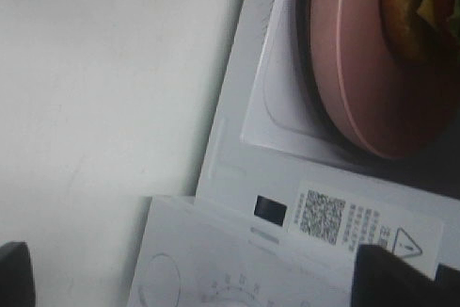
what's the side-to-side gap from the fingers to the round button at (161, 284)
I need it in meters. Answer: left 0.017 meters
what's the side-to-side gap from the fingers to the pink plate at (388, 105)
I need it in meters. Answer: right 0.146 meters
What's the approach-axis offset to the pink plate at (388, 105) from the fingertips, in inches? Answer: 9.0 inches
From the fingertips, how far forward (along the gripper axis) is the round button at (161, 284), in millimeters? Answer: 133 millimeters
